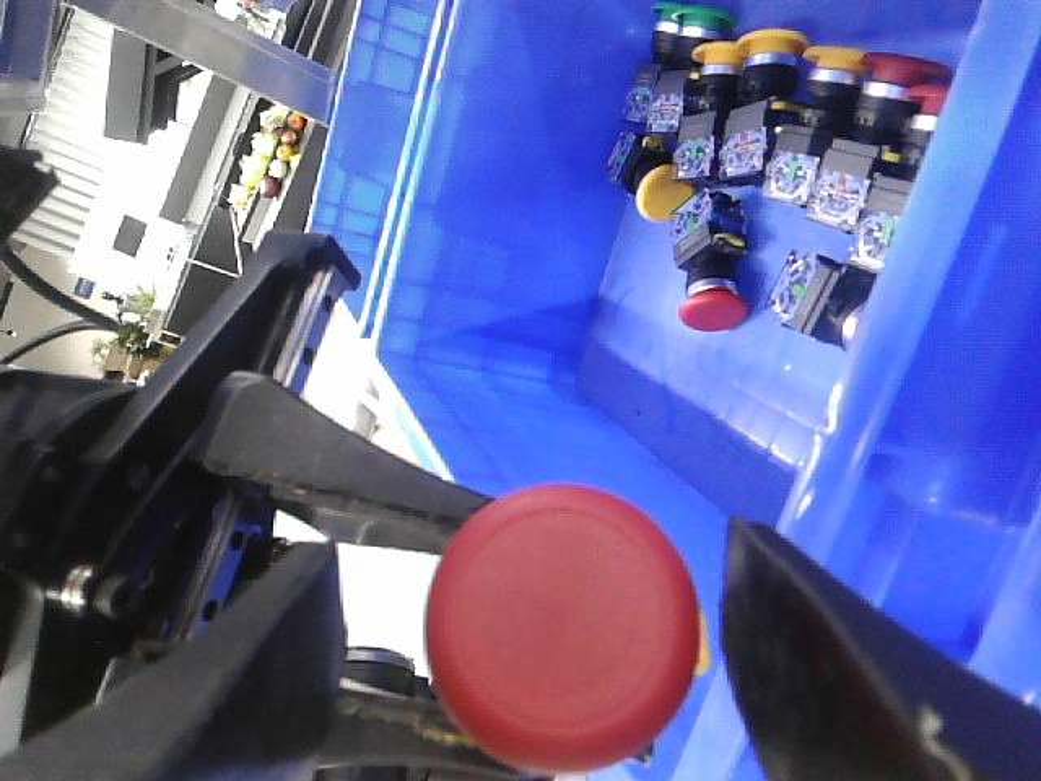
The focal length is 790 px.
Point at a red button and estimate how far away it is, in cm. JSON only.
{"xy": [561, 609], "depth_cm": 10.6}
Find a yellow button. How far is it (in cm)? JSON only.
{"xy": [836, 57], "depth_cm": 36.3}
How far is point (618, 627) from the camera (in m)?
0.104
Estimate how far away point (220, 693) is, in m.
0.076
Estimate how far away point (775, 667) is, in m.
0.097
